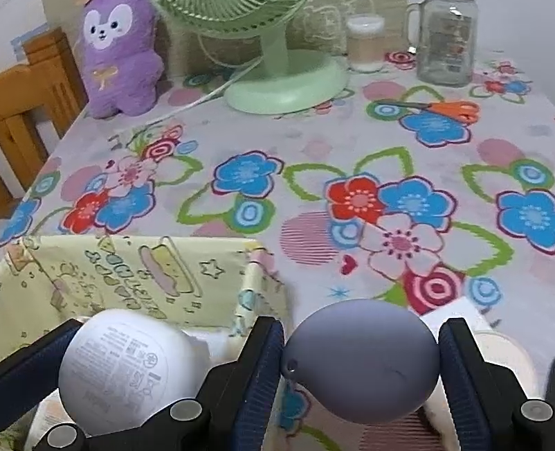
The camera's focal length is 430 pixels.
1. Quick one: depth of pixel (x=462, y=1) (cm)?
Around 43.5 cm.
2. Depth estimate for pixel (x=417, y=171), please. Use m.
Its depth is about 0.401 m.
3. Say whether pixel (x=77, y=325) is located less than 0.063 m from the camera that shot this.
no
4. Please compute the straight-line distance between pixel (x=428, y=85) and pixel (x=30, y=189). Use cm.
roughly 55.7 cm
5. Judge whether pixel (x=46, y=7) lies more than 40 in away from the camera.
no
